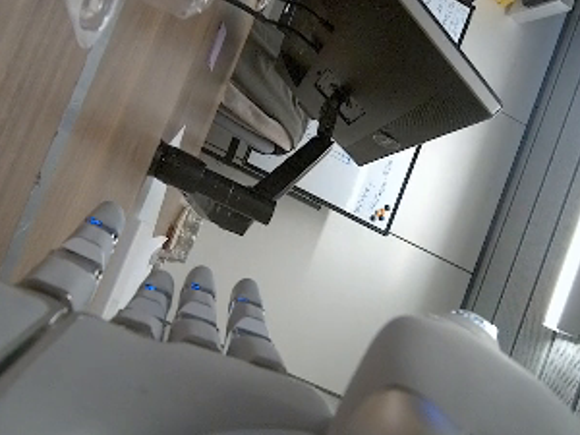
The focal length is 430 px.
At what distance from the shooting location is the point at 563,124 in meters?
2.285

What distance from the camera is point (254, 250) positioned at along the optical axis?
2168 mm

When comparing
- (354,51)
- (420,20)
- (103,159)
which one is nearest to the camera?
(103,159)

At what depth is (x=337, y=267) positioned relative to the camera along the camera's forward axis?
2.254m

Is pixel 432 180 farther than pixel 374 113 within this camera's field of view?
Yes

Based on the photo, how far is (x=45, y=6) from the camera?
7.65 inches

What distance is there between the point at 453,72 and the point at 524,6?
2.291 m

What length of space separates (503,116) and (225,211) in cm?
224.8

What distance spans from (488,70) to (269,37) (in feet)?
5.115

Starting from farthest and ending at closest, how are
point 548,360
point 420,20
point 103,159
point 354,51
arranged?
point 548,360 > point 354,51 > point 420,20 > point 103,159

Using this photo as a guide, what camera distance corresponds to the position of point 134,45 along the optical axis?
32.3cm

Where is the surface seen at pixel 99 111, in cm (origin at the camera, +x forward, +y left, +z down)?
(30.2, 13.5, -6.9)

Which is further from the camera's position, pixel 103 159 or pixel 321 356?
pixel 321 356

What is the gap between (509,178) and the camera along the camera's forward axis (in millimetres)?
2484

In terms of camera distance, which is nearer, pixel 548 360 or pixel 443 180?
pixel 548 360

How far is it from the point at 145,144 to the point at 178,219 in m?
0.896

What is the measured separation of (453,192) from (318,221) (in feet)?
2.601

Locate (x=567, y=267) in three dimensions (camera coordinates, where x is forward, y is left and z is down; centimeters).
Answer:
(174.6, -111.4, 19.1)

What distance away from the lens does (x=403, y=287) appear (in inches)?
91.37

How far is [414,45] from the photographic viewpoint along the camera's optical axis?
0.690m

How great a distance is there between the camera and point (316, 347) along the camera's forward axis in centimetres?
220.4

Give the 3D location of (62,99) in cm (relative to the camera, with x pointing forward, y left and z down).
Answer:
(24.0, 12.8, -6.1)

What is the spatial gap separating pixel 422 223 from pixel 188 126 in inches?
70.24
